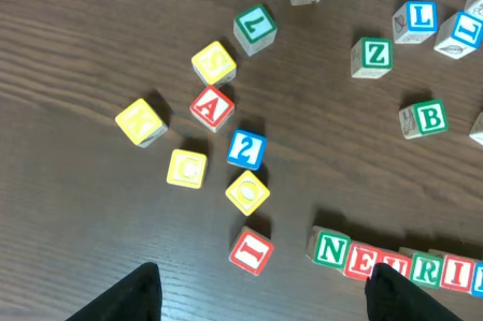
<question>Work out how far left or right the blue block at (249, 144) is from the claw.</question>
<answer>0.011 m left, roughly.</answer>
<question>my fingertips and the green-framed cube at (255, 29): how far apart?</question>
<answer>Approximately 0.269 m.</answer>
<question>Exercise: find the lateral displacement from the fingertips to the yellow-faced block at (245, 192).</question>
<answer>0.014 m left.</answer>
<question>How much reach is still needed along the approach axis to get level with the yellow-faced block at (245, 192)?</question>
<answer>Around 0.193 m to go.</answer>
<question>How far must the end effector move forward until its tips are level with the blue block at (249, 144)?</question>
<answer>Around 0.213 m forward.</answer>
